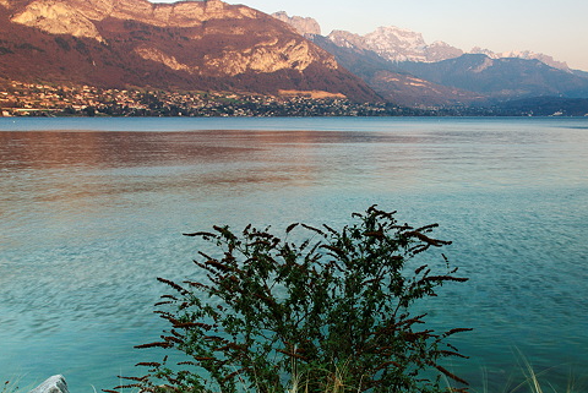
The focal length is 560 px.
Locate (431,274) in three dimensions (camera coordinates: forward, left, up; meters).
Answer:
(16.42, -4.10, -2.33)

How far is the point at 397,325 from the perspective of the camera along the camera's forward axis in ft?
22.5

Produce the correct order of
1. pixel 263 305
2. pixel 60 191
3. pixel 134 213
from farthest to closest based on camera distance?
pixel 60 191 > pixel 134 213 > pixel 263 305

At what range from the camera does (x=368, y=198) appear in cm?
3279

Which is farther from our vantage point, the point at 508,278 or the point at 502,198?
the point at 502,198

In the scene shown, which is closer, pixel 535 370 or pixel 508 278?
pixel 535 370

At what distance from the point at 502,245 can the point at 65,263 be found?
49.9ft

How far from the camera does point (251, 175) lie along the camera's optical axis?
44392 mm

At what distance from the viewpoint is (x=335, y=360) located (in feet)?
22.6

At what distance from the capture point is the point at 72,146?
252 feet

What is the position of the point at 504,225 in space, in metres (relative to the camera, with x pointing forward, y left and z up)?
(23.85, -9.12, -1.27)

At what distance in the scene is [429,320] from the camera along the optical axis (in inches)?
511

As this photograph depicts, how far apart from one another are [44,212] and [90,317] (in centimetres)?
1641

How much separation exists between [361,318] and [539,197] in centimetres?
2734

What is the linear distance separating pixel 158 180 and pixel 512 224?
86.8ft

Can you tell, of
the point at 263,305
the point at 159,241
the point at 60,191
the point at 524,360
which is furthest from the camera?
the point at 60,191

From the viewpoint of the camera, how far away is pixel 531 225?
23.8 m

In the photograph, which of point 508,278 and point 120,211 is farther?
point 120,211

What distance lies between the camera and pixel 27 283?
16.4m

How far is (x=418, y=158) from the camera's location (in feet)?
198

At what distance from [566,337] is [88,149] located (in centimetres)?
6714

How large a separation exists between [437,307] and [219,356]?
590 cm

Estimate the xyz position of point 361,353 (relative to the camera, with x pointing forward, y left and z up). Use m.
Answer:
(7.08, -0.87, -2.01)
